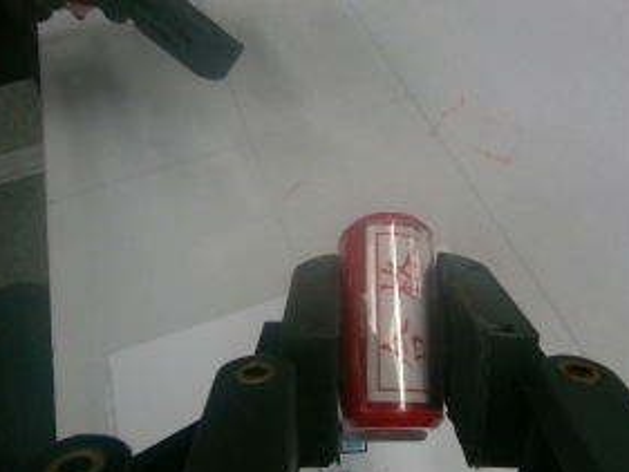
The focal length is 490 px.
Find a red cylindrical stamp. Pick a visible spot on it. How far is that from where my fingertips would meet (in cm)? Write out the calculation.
Where the fingertips would meet: at (381, 305), depth ≈ 11.2 cm
Red cylindrical stamp: at (392, 403), depth ≈ 8.7 cm
Forward = object depth − fingertip depth = 8.7 − 11.2 = -2.5 cm
Right of the fingertips ≈ 0.0 cm
Down from the fingertips ≈ 1.6 cm
Distance = √(forward² + right² + down²) = √((-2.5)² + 0.0² + 1.6²) = 3.0 cm
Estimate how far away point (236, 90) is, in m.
0.277
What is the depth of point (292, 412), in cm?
6.4
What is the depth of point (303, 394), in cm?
7.8
